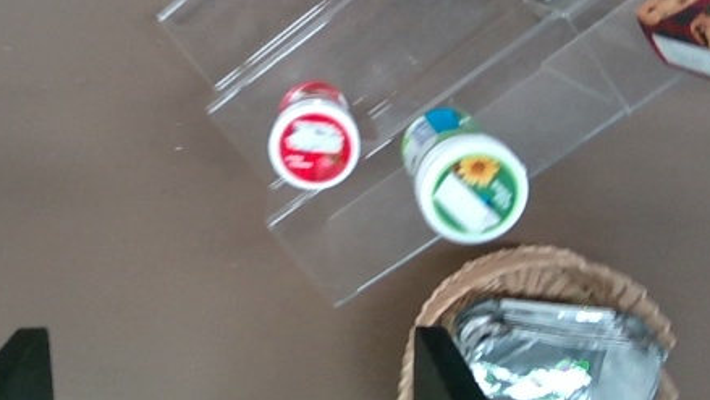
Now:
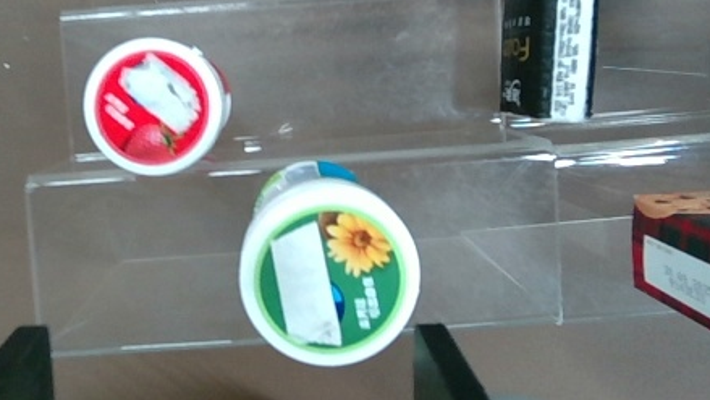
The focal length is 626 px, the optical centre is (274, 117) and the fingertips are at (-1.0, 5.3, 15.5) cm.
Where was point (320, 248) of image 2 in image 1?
[460, 184]
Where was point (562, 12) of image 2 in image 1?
out of view
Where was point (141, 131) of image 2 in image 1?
[317, 164]
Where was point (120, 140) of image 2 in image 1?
[308, 175]
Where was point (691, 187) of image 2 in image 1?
out of view
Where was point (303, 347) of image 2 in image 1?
[480, 234]
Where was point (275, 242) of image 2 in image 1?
[436, 194]
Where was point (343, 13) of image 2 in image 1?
out of view
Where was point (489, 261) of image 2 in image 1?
[563, 103]
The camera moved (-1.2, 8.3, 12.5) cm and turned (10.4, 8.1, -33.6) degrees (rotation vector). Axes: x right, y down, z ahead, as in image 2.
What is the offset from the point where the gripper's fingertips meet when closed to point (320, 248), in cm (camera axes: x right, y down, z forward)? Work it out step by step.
Match in image 1: (460, 184)
Lens distortion: small
Corrected for the turn = (460, 184) rotated by (-10.4, -8.1, 33.6) degrees = (276, 363)
Shift in y = 363 - 248 = 115 px
Pixels from centre = 363 - 117 = 246 px
Depth = (focal length * move down - pixels from centre * move ahead) / shift = (626 * 8.3 - 246 * 12.5) / 115 = (5195.8 - 3075) / 115 = 2120.8 / 115 = 18.4 cm
Right of the camera = (x - centre x) * depth / focal length = (320 - 274) * 18.4 / 626 = 1.4 cm
Down from the camera = (y - centre y) * depth / focal length = (248 - 117) * 18.4 / 626 = 3.9 cm
From the fingertips = (right, down, depth) - fingertips = (1.4, 3.9, 18.4) - (-1.0, 5.3, 15.5) = (2.4, -1.4, 2.9) cm
Between the fingers? no
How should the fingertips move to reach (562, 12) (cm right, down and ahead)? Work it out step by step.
Match in image 1: out of view, so can't triangulate
Depth by eye ~ 27.3 cm
Right of the camera = (x - centre x) * depth / focal length = (562 - 274) * 27.3 / 626 = 12.6 cm
Down from the camera = (y - centre y) * depth / focal length = (12 - 117) * 27.3 / 626 = -4.6 cm
From the fingertips = (right, down, depth) - fingertips = (12.6, -4.6, 27.3) - (-1.0, 5.3, 15.5) = (13.6, -9.9, 11.8) cm
Between the fingers? no
